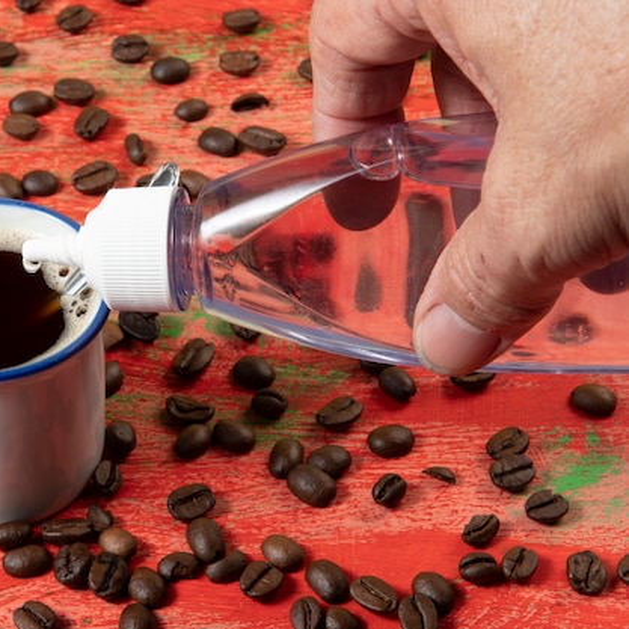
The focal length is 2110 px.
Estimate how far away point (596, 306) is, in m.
0.488
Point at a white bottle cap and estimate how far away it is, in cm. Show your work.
Pixel: (119, 249)
Edge pixels: (23, 252), (168, 248)
Apparent size = sqrt((168 - 23)^2 + (252 - 248)^2) = 145 px
Actual size: about 3.2 cm
Depth = focal length * actual size / apparent size = 2110 * 3.2 / 145 = 46.6 cm
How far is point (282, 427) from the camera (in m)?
0.553
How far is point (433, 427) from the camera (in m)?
0.552
